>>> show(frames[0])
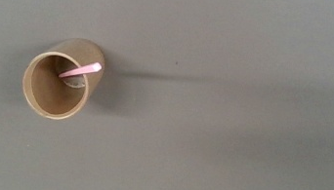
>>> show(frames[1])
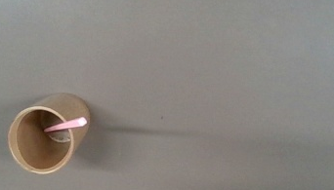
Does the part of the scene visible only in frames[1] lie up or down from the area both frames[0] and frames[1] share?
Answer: Up
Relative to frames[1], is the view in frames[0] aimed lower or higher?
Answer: Lower
